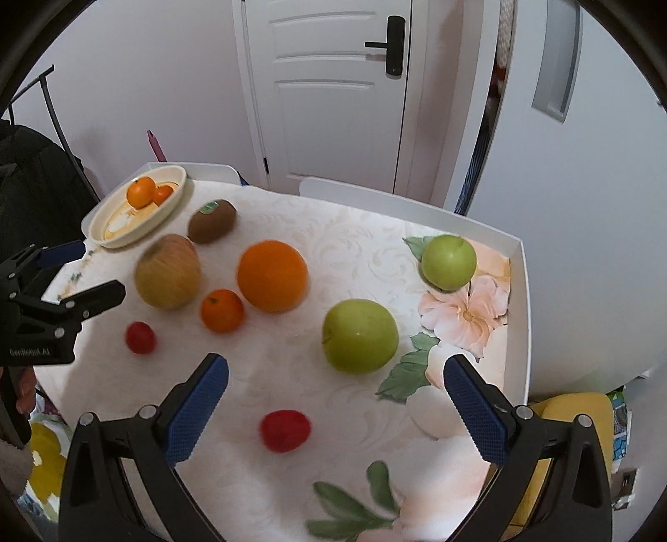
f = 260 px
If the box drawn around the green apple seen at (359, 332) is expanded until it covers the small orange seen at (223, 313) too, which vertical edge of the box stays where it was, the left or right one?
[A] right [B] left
A
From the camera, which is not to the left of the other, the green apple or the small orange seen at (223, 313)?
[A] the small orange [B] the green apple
B
